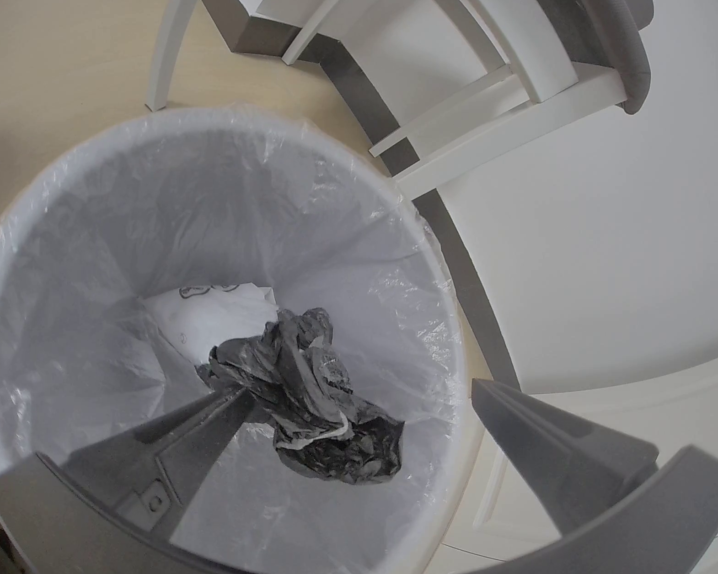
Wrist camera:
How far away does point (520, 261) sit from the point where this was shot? Close to 562 mm.
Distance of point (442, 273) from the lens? 155 mm or so.
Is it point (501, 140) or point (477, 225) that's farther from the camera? My answer is point (477, 225).
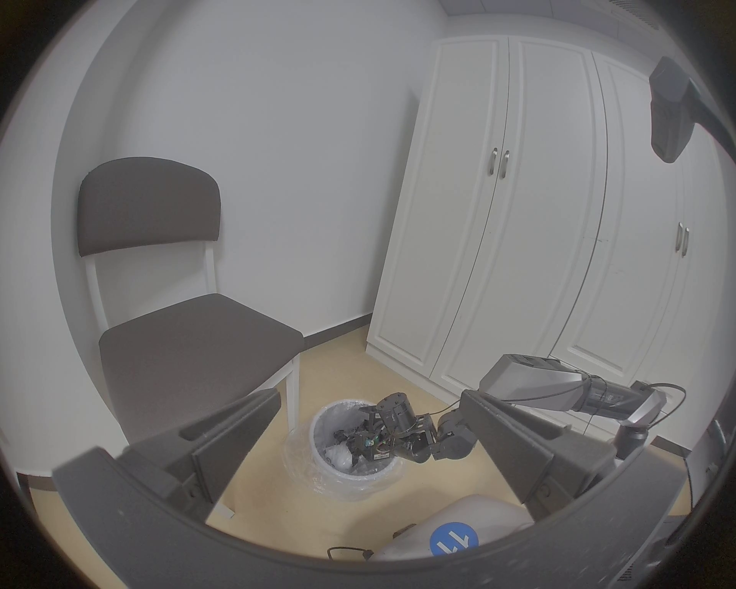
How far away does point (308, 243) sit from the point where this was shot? Close to 827 mm.
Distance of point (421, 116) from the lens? 693 mm or so.
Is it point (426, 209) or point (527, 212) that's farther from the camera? My answer is point (426, 209).
